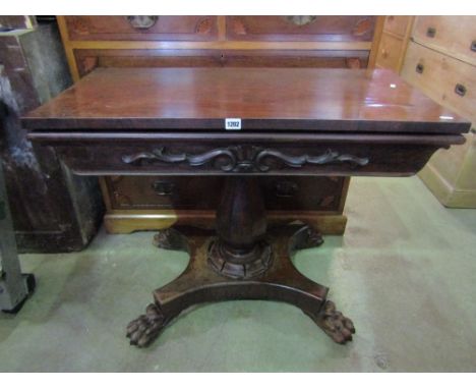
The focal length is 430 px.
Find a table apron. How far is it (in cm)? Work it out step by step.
Pixel: (248, 157)
Opposite edges: (47, 145), (459, 142)
Size in pixels = √((459 - 47)² + (145 - 142)²) = 412 px
True size ≈ 86.4 cm
Distance = focal length × true size / size in pixels = 430 × 86.4 / 412 = 90.2 cm
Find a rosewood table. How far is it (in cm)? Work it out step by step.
Pixel: (242, 154)
Opposite edges: (38, 145), (462, 142)
Size in pixels = √((462 - 38)² + (145 - 142)²) = 424 px
True size ≈ 90.6 cm
Distance = focal length × true size / size in pixels = 430 × 90.6 / 424 = 91.9 cm
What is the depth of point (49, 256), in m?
1.484
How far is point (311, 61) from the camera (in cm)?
127.8
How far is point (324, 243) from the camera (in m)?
1.568
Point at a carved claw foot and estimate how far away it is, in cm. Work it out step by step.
Pixel: (145, 327)
Opposite edges: (132, 344), (160, 311)
Size in pixels = √((160 - 132)² + (344 - 311)²) = 43 px
True size ≈ 11.9 cm
Distance = focal length × true size / size in pixels = 430 × 11.9 / 43 = 119.0 cm
